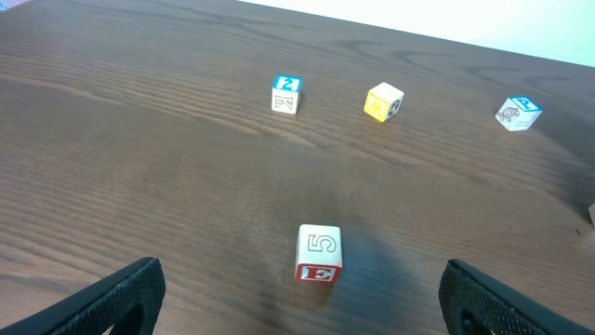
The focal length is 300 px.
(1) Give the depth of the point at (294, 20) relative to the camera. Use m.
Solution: around 0.530m
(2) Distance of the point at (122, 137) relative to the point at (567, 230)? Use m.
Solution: around 0.435m
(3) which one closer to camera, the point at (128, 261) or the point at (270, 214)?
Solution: the point at (128, 261)
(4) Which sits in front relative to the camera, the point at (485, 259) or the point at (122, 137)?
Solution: the point at (485, 259)
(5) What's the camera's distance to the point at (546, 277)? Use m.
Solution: around 0.241m
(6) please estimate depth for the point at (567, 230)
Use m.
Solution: around 0.276m
